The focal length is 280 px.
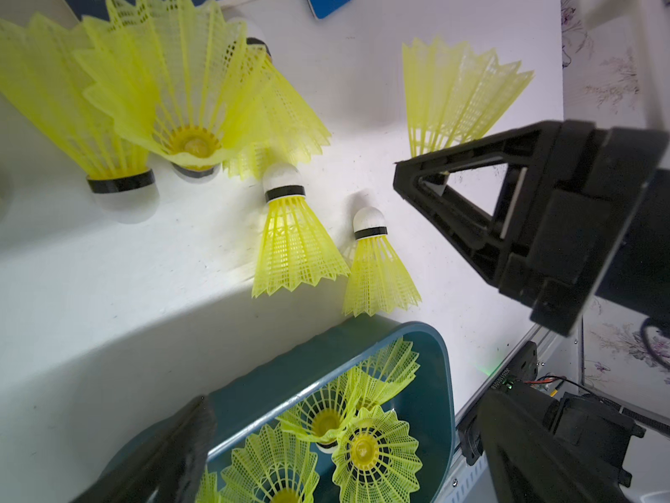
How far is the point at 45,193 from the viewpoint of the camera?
0.142 metres

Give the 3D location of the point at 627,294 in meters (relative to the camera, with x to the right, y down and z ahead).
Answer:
(0.110, 0.015, 0.099)

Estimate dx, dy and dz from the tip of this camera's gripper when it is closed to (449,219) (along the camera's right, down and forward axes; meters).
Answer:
(0.054, -0.065, 0.048)

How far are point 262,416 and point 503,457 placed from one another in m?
0.107

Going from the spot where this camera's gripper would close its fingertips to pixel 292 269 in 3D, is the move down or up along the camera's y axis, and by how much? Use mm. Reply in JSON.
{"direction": "up", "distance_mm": 40}

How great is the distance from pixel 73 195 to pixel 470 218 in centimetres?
19.8

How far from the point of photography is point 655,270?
94 millimetres

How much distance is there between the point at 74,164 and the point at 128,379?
0.111 m

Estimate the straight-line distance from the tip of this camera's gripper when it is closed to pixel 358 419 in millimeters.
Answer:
143

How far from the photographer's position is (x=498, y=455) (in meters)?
0.087

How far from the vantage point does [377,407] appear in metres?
0.213

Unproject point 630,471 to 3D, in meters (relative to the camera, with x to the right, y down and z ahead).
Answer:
(0.312, 0.217, 0.280)

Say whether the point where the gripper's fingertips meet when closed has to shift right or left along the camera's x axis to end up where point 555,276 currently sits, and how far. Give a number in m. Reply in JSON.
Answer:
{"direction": "right", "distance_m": 0.073}

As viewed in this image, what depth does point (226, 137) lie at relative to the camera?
14.5cm

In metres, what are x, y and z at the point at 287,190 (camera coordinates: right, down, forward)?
(-0.029, -0.035, 0.175)

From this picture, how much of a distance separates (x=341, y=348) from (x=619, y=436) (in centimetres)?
36.1

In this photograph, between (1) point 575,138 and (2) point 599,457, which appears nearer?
(1) point 575,138

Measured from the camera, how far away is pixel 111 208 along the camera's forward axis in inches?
5.45

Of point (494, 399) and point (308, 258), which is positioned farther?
point (308, 258)

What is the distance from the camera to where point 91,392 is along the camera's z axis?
0.161 meters

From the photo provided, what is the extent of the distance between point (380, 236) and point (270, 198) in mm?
88

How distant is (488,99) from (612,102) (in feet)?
1.571

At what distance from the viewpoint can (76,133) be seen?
120 millimetres

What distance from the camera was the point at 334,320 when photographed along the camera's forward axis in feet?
0.782

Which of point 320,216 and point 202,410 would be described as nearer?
point 202,410

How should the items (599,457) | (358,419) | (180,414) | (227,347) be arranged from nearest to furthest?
(180,414)
(227,347)
(358,419)
(599,457)

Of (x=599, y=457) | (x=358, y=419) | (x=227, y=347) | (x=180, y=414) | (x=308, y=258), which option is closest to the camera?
(x=180, y=414)
